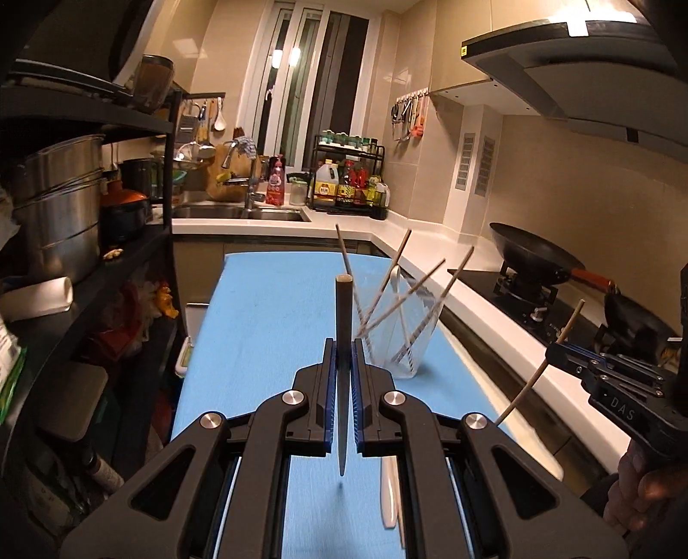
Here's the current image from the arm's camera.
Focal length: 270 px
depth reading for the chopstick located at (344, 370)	114 millimeters
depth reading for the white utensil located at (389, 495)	209 millimeters
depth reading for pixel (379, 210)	1389 millimeters
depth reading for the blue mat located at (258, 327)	472 millimeters
